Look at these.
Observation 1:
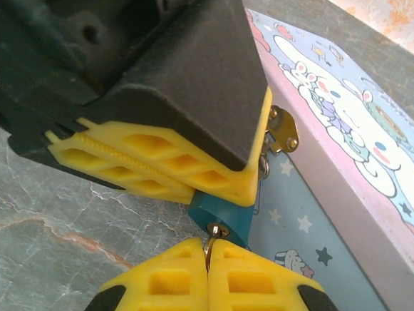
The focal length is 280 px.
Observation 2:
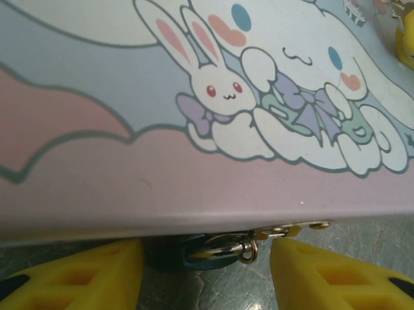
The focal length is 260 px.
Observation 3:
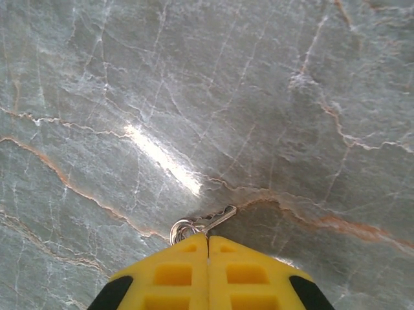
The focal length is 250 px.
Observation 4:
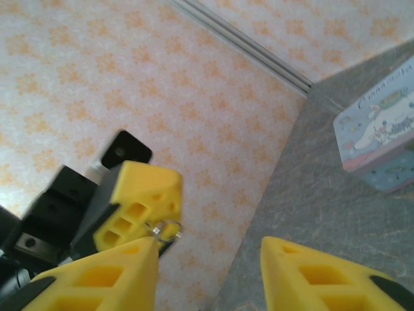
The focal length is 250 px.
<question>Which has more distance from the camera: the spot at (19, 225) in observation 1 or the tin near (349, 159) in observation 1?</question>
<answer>the spot at (19, 225) in observation 1</answer>
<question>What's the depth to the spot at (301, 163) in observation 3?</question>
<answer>about 8.6 cm</answer>
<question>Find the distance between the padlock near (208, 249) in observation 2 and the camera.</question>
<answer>about 7.2 cm</answer>
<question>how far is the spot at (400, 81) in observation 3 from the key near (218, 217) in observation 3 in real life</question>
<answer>about 7.5 cm</answer>
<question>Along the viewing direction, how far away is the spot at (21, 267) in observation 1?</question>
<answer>about 14.8 cm</answer>
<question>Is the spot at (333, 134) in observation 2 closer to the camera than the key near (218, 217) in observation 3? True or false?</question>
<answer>true</answer>
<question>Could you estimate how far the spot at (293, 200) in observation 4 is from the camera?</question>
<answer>about 55.4 cm</answer>
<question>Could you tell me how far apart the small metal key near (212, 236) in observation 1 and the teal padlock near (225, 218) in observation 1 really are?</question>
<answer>about 0.8 cm</answer>
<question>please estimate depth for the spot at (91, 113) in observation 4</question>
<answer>about 63.6 cm</answer>
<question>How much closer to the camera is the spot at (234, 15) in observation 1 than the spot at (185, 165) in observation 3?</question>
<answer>2.1 cm</answer>
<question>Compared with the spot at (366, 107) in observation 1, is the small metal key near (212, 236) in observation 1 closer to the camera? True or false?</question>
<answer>true</answer>
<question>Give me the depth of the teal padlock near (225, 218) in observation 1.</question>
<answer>about 9.1 cm</answer>
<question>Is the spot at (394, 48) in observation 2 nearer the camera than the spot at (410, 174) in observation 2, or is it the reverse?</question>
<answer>the spot at (410, 174) in observation 2</answer>
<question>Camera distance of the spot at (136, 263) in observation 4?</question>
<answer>about 7.1 cm</answer>
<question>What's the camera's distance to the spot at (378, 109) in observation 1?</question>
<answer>about 16.2 cm</answer>
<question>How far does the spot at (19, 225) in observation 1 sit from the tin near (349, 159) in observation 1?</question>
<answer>about 17.5 cm</answer>
